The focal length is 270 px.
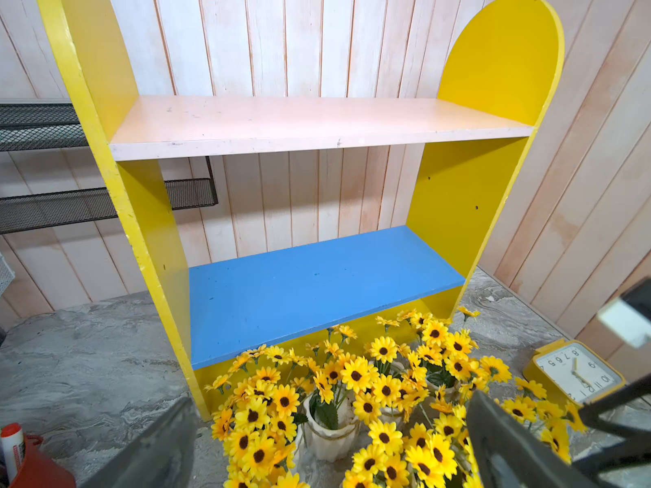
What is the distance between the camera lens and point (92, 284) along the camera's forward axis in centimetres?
60.4

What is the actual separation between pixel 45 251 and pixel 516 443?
755mm

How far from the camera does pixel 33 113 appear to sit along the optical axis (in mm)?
369

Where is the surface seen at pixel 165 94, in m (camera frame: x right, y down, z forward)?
(-0.280, -0.246, 0.493)

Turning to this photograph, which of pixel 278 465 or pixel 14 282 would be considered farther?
pixel 14 282

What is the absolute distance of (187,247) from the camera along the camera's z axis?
64.4cm

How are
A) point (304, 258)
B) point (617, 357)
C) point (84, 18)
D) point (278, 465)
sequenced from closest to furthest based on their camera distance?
point (84, 18) → point (278, 465) → point (304, 258) → point (617, 357)

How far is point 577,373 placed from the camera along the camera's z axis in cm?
49.3

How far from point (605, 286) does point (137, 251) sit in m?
0.864

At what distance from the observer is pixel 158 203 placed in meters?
0.348

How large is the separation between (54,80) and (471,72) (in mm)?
652

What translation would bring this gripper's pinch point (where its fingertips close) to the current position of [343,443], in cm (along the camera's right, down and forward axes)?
(2.3, 20.5, 27.6)

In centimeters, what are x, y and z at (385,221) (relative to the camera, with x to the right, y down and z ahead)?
(18.8, -6.3, 85.0)

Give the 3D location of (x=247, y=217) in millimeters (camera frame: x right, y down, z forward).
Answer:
(-187, -59, 666)

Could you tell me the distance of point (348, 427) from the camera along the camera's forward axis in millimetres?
361

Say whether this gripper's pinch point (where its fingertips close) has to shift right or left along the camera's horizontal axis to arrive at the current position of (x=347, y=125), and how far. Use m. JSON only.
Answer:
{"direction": "right", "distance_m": 0.022}

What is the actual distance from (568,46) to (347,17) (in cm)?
48.3

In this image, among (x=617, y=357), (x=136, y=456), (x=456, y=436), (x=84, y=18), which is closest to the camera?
(x=136, y=456)

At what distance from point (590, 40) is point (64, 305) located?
121.6 centimetres

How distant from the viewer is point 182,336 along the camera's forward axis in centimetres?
34.3

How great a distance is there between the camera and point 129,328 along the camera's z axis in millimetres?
569

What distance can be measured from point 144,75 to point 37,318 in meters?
0.521

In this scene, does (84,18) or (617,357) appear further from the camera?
(617,357)

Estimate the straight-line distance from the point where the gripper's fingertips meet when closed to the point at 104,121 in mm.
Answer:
242

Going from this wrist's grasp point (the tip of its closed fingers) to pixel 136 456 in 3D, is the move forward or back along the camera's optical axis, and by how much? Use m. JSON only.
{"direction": "back", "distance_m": 0.030}

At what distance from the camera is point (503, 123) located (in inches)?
14.66
